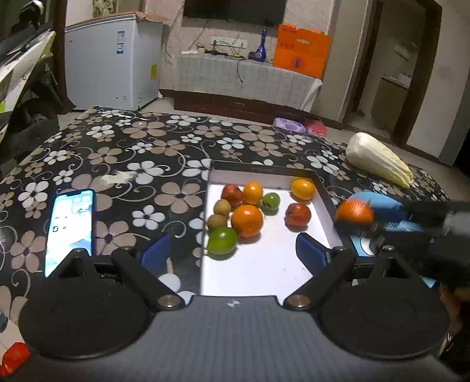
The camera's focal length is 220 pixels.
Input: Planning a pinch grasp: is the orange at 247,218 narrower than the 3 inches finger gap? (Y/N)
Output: Y.
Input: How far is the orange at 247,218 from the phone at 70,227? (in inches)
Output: 9.0
